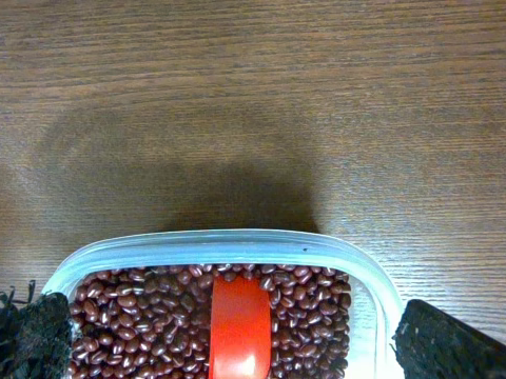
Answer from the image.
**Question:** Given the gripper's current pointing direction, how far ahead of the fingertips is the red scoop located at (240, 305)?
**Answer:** 53 millimeters or so.

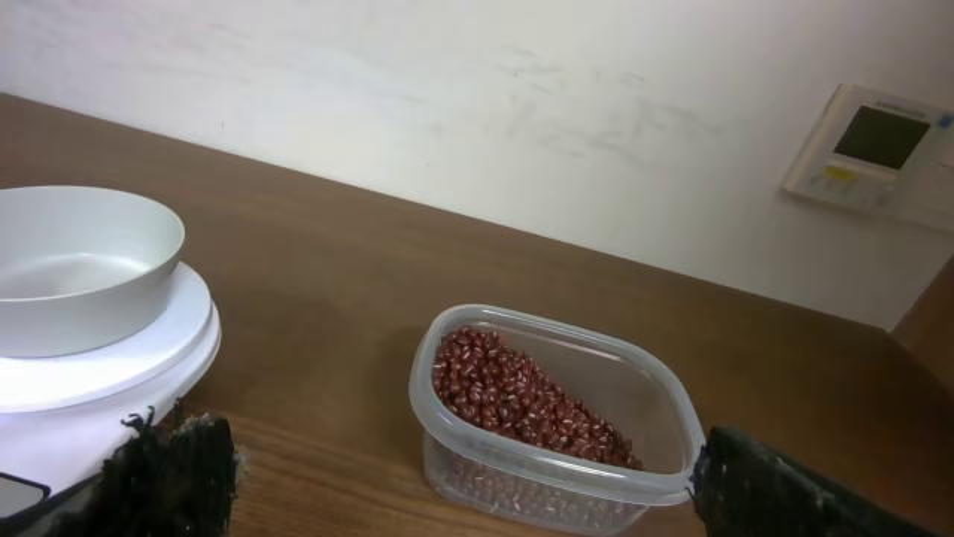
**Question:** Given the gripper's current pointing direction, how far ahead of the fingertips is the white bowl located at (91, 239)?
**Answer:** 213 millimeters or so.

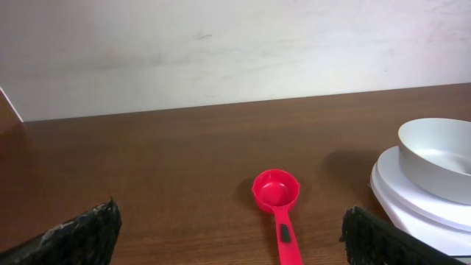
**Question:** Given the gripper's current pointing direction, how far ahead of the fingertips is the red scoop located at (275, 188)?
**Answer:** 186 millimeters or so.

